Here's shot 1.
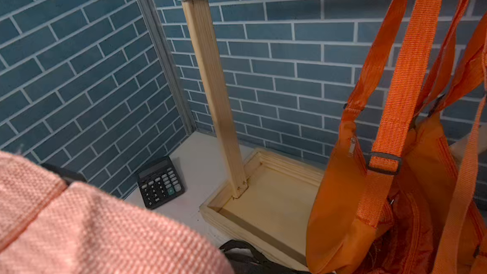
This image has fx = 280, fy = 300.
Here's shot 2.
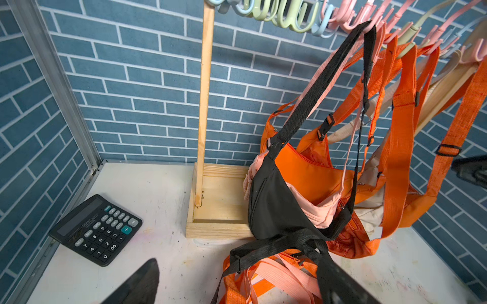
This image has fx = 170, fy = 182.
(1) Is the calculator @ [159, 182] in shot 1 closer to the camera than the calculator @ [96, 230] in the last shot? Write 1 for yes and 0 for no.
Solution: 0
